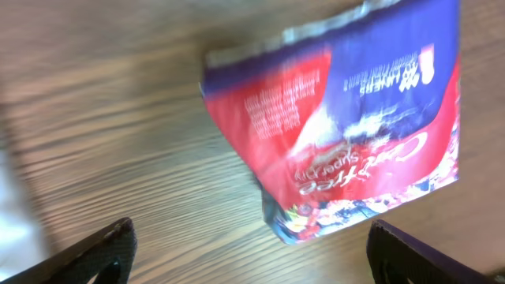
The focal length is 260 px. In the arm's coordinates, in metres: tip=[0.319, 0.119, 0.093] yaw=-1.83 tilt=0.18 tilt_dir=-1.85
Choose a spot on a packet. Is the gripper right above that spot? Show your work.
Packet: at (332, 97)
Where the gripper would land: (226, 132)
Gap right in the picture ≈ 0.045 m
Gap up in the picture ≈ 0.040 m
Picture right, in the arm's axes = (cos(yaw), sin(yaw)) = (cos(-1.83), sin(-1.83)) = (-0.256, -0.967)
Picture up, in the arm's axes = (-sin(yaw), cos(yaw)) = (0.967, -0.256)
Move = gap right · picture right + gap up · picture up = 0.045 · (-0.256, -0.967) + 0.040 · (0.967, -0.256) = (0.027, -0.054) m
New position = tip + move = (0.319, 0.119) + (0.027, -0.054) = (0.346, 0.065) m
Length of the move = √(0.027² + (-0.054)²) = 0.060 m
Lined up (within 0.02 m)? 0.060 ≥ 0.02, so no
